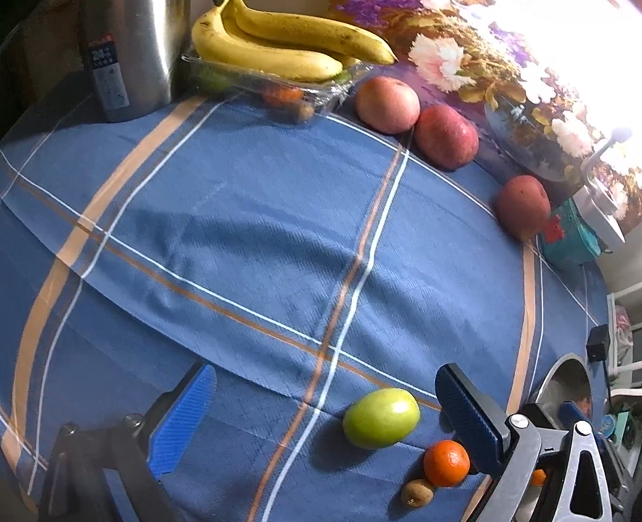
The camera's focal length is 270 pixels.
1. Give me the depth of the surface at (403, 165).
0.260 m
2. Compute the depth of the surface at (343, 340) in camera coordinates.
0.179 m
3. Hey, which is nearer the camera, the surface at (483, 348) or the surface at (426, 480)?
the surface at (426, 480)
